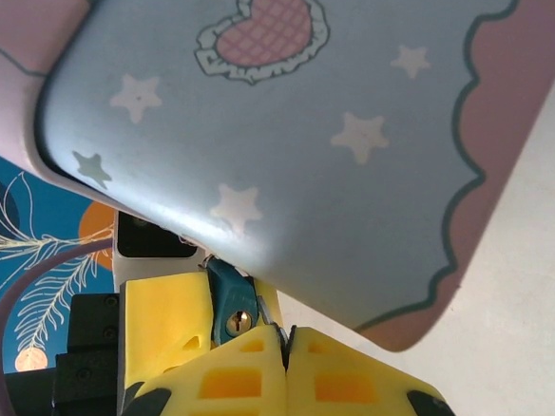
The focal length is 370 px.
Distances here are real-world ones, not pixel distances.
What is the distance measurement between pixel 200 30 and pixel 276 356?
0.06 m

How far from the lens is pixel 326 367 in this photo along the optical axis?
0.07 meters

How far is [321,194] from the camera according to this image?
0.190ft

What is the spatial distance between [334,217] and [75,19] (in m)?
0.06

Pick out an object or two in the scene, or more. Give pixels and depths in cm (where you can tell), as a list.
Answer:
- padlock (230,300): 10.7 cm
- key (279,329)

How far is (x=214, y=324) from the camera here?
0.362 ft

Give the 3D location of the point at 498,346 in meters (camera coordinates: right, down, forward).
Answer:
(0.117, 0.073, 0.192)

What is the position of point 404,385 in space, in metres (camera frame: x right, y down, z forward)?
(0.022, 0.031, 0.064)

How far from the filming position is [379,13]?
56mm

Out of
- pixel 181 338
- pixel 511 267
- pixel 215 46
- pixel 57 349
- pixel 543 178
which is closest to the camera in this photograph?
pixel 215 46

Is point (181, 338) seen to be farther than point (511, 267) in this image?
No

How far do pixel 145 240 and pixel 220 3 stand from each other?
0.492 feet

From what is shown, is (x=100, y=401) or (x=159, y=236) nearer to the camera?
(x=100, y=401)

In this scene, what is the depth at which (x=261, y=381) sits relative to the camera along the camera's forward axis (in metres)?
0.07

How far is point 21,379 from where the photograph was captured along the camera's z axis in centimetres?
19.7

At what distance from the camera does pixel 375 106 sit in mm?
55

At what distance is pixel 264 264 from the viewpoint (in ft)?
0.21
